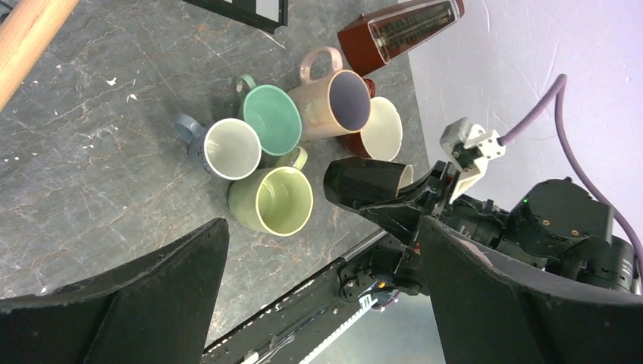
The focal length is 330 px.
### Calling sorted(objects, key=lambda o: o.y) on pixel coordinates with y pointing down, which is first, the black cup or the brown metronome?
the brown metronome

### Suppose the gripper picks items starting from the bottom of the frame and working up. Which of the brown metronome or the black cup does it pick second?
the brown metronome

